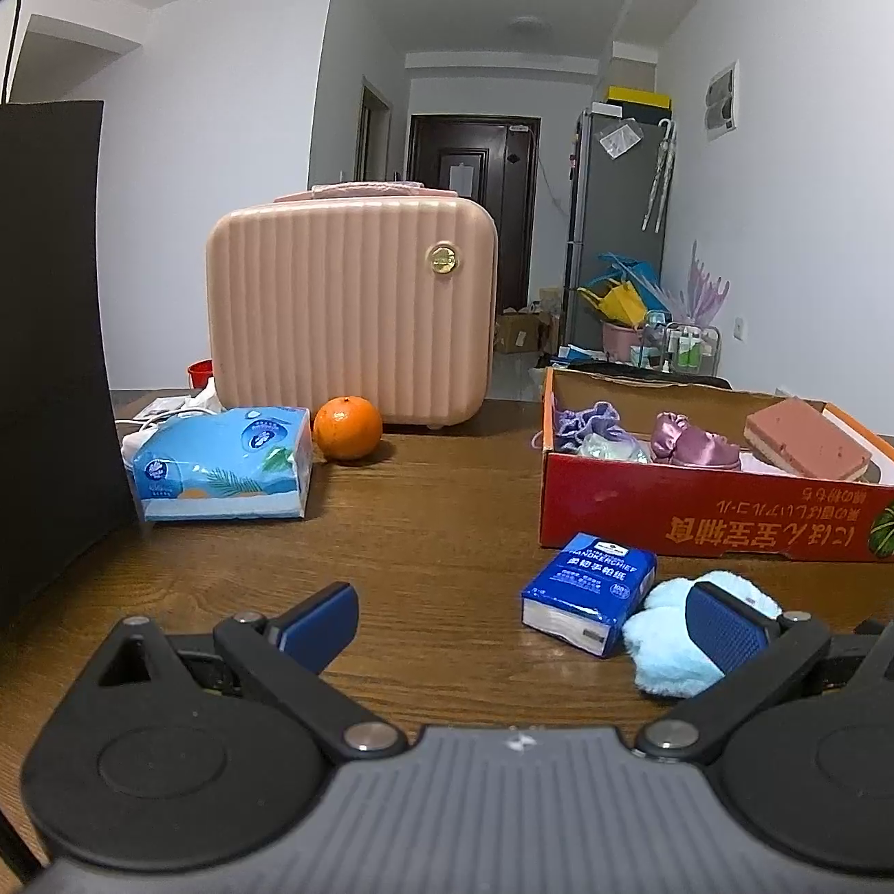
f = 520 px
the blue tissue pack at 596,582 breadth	5.5 cm
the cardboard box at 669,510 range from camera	32.8 cm
